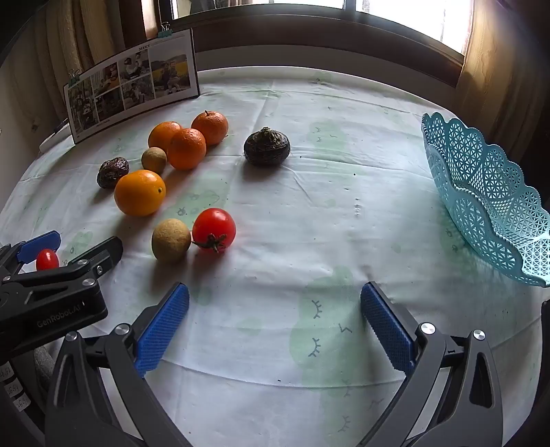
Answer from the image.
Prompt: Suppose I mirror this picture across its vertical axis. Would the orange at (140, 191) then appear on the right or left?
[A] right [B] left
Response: [A] right

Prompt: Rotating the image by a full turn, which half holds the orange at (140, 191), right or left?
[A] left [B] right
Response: [A] left

